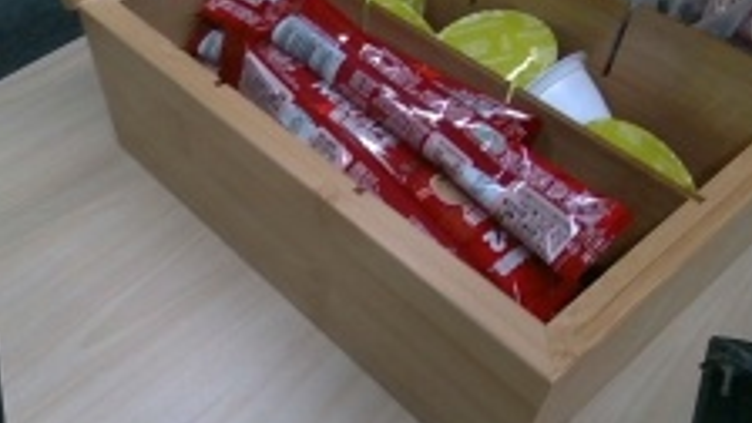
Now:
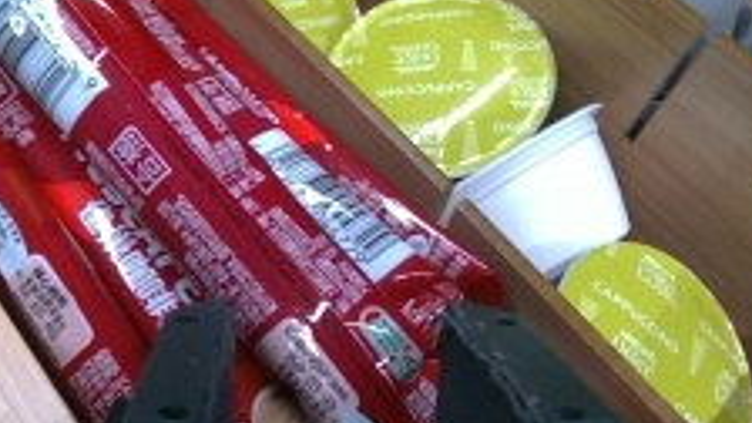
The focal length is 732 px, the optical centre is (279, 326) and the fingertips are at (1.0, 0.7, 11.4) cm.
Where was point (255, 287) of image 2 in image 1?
[418, 123]
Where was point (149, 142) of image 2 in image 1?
[365, 75]
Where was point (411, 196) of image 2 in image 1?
[490, 92]
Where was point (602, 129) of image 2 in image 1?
[589, 72]
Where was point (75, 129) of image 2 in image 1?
[333, 78]
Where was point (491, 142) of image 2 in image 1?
[526, 83]
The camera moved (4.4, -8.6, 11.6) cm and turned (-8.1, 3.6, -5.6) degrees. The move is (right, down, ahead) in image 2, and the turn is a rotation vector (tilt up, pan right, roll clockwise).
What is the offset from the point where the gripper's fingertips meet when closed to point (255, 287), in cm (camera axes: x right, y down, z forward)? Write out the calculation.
Match in image 1: (418, 123)
Lens distortion: small
With the camera's turn undone = (418, 123) rotated by (8.1, -3.6, 5.6) degrees = (402, 23)
Parallax in y = 23 - 287 = -264 px
Pixels from centre = 23 - 326 = -303 px
Depth = (focal length · move down - pixels from centre · move ahead) / parallax = (732 · (-8.6) - (-303) · 11.6) / (-264) = (-6295.2 - (-3514.8)) / (-264) = -2780.4 / (-264) = 10.5 cm
Right of the camera = (x - centre x) · depth / focal length = (255 - 279) · 10.5 / 732 = -0.3 cm
Down from the camera = (y - centre y) · depth / focal length = (287 - 326) · 10.5 / 732 = -0.6 cm
From the fingertips = (right, down, depth) - fingertips = (-0.3, -0.6, 10.5) - (1.0, 0.7, 11.4) = (-1.3, -1.3, -0.9) cm
Would the fingertips close on that exact spot? maybe
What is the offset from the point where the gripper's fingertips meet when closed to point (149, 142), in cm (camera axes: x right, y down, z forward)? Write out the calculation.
Match in image 1: (365, 75)
Lens distortion: small
With the camera's turn undone = (365, 75) rotated by (8.1, -3.6, 5.6) degrees = (353, -37)
Parallax in x = 353 - 149 = 204 px
Pixels from centre = 353 - 279 = 74 px
Depth = (focal length · move right - pixels from centre · move ahead) / parallax = (732 · 4.4 - 74 · 11.6) / 204 = (3220.8 - 858.4) / 204 = 2362.4 / 204 = 11.6 cm
Right of the camera = (x - centre x) · depth / focal length = (149 - 279) · 11.6 / 732 = -2.1 cm
Down from the camera = (y - centre y) · depth / focal length = (142 - 326) · 11.6 / 732 = -2.9 cm
From the fingertips = (right, down, depth) - fingertips = (-2.1, -2.9, 11.6) - (1.0, 0.7, 11.4) = (-3.1, -3.6, 0.2) cm
Would the fingertips close on that exact spot? no
